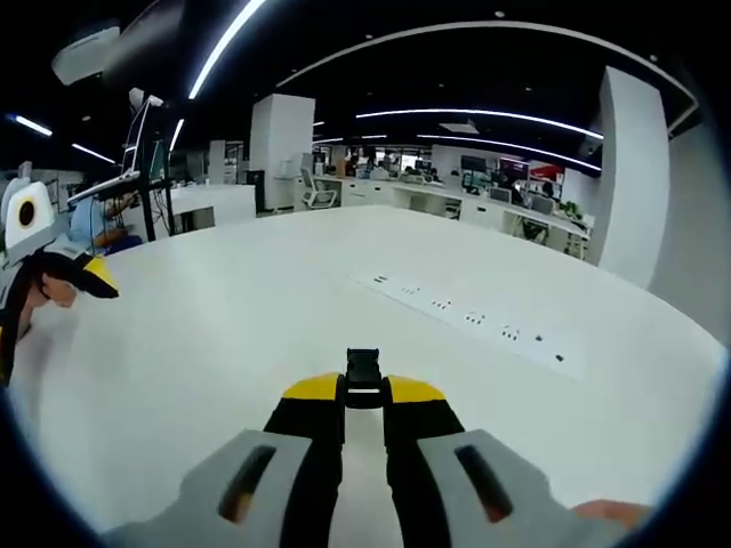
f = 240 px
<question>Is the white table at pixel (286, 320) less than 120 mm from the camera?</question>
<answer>no</answer>
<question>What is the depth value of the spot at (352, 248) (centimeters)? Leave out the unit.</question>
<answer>41.1</answer>
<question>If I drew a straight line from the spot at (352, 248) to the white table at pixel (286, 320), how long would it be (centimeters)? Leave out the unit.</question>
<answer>22.1</answer>
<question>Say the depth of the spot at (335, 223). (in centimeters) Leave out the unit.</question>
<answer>59.1</answer>
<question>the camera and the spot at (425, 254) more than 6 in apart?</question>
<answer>yes</answer>
